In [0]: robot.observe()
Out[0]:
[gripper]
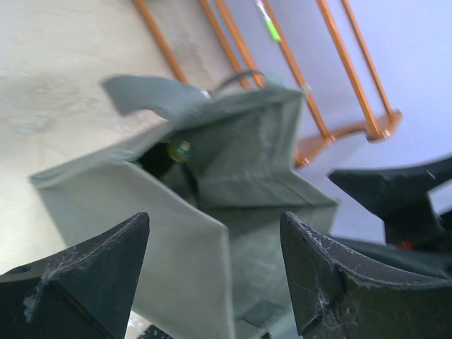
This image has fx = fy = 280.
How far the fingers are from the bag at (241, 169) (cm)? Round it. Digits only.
24
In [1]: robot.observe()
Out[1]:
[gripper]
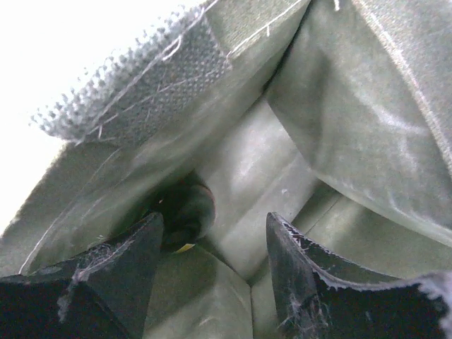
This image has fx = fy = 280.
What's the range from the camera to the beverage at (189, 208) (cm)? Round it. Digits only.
28
